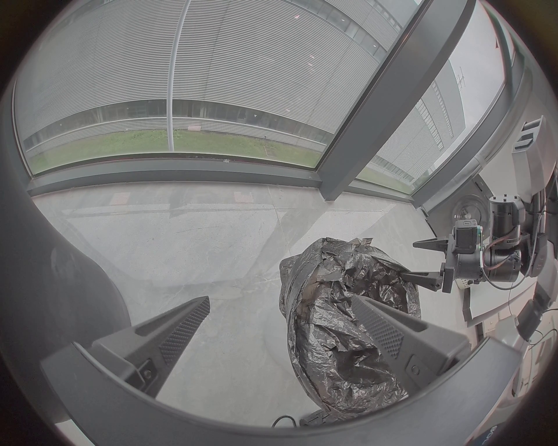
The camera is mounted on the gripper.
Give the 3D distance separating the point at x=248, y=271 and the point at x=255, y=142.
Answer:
around 17 inches
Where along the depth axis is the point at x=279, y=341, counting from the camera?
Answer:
around 12 inches
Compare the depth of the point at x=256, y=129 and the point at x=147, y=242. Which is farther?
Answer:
the point at x=256, y=129
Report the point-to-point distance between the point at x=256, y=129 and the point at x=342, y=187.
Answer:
around 16 inches
